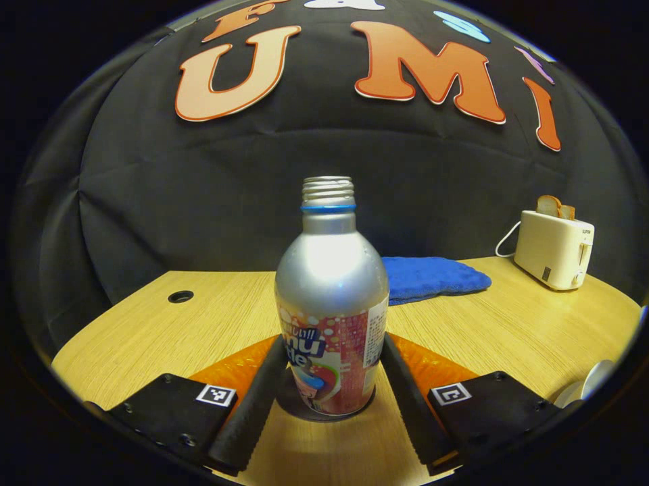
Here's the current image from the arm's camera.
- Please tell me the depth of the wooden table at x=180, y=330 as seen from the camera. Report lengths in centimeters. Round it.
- 21 centimeters
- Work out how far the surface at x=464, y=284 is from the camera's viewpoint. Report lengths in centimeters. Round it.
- 28 centimeters
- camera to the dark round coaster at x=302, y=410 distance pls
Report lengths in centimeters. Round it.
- 12 centimeters
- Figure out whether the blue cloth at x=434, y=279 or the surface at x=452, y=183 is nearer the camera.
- The blue cloth at x=434, y=279
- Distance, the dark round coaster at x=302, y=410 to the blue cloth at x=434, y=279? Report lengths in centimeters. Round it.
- 27 centimeters
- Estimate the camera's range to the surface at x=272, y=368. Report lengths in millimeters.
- 100 millimeters
